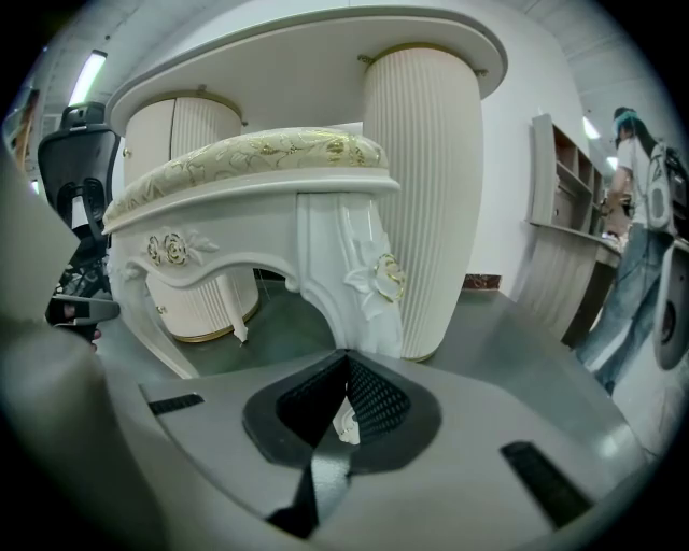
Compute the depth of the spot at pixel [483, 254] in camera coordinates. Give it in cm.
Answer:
76.7 cm
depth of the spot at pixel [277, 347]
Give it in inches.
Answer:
17.3 in
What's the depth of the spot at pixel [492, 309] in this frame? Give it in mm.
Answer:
631 mm
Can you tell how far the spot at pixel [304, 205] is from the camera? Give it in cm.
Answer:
9.9 cm
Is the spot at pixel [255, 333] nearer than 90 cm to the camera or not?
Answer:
yes
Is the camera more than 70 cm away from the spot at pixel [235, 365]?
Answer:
no
